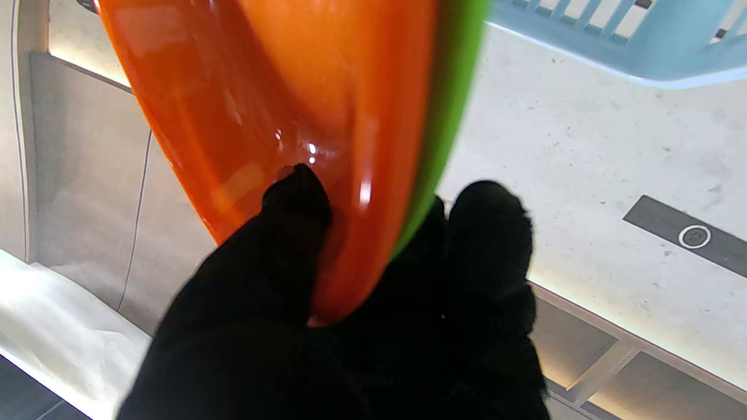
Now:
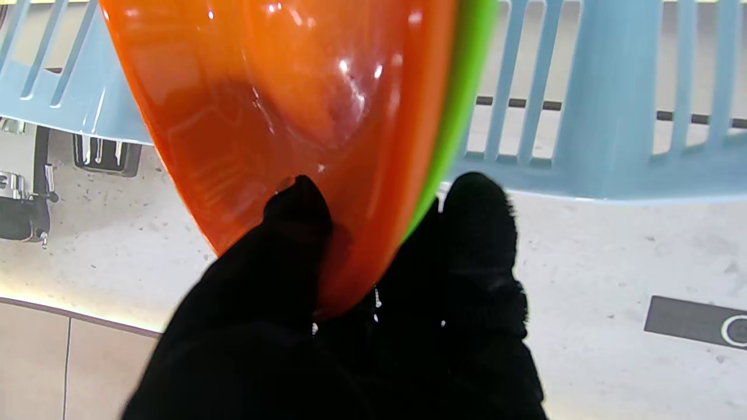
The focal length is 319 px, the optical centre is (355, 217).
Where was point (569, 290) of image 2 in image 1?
[581, 175]
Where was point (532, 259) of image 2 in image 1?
[564, 143]
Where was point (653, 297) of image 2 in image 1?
[643, 196]
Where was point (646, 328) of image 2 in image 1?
[625, 217]
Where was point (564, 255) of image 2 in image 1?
[591, 145]
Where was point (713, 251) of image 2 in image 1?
[709, 172]
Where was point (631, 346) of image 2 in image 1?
[606, 228]
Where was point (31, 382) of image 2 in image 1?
[114, 148]
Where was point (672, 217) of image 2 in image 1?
[693, 136]
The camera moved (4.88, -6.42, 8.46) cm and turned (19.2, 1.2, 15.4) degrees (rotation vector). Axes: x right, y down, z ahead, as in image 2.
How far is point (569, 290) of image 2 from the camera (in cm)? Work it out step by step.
Match in image 1: (581, 175)
Lens distortion: small
Without the rotation = (581, 175) rotated by (-19.2, -1.2, -15.4) degrees = (563, 225)
Shift in y = 225 - 290 = -65 px
Pixels from centre = 225 - 217 = 8 px
Depth = (focal length * move down - pixels from centre * move ahead) / shift = (319 * (-6.42) - 8 * 8.46) / (-65) = (-2047.98 - 67.68) / (-65) = -2115.66 / (-65) = 32.5 cm
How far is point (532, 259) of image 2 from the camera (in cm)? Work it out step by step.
Match in image 1: (564, 143)
Lens distortion: small
Without the rotation = (564, 143) rotated by (-19.2, -1.2, -15.4) degrees = (534, 201)
Shift in y = 201 - 259 = -58 px
Pixels from centre = 201 - 217 = -16 px
Depth = (focal length * move down - pixels from centre * move ahead) / shift = (319 * (-6.42) - (-16) * 8.46) / (-58) = (-2047.98 - (-135.36)) / (-58) = -1912.62 / (-58) = 33.0 cm
